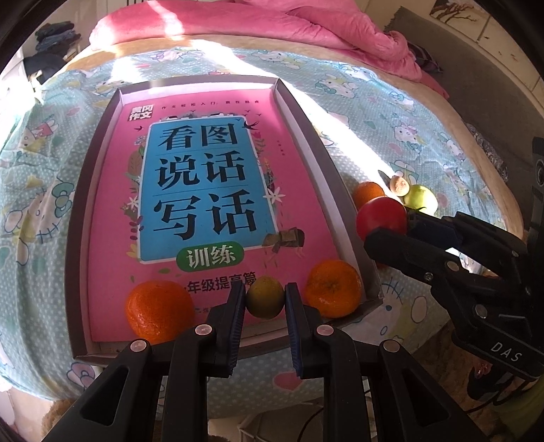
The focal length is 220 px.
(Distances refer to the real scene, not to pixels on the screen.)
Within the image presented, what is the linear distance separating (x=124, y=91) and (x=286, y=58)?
37.5 cm

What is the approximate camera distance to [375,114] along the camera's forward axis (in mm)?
363

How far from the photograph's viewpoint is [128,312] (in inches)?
3.76

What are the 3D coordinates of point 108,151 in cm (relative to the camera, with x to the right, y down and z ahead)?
(-17.4, -7.8, 17.5)

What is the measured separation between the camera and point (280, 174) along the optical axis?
209mm

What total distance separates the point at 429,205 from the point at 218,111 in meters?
0.30

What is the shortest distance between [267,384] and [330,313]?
0.08 meters

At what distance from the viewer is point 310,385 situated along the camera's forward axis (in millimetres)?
139

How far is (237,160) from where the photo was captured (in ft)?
0.67

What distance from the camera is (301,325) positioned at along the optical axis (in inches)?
3.17

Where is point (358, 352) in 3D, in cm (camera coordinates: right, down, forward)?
(3.3, 4.9, 6.7)

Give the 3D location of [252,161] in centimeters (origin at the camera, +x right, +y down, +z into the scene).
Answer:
(-1.9, -5.9, 20.9)

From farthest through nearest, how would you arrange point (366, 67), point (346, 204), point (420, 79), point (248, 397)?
point (420, 79)
point (366, 67)
point (346, 204)
point (248, 397)

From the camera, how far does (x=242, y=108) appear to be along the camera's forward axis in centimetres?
24.8

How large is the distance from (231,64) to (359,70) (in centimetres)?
36.2

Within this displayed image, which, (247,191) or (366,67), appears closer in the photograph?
(247,191)

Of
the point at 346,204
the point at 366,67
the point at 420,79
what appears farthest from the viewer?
the point at 420,79

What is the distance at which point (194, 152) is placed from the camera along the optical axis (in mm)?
198

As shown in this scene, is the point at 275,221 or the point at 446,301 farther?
the point at 275,221

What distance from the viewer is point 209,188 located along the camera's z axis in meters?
0.18

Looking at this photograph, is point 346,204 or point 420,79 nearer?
point 346,204

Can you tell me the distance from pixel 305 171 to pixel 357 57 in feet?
2.59

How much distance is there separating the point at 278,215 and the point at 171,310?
0.12 meters
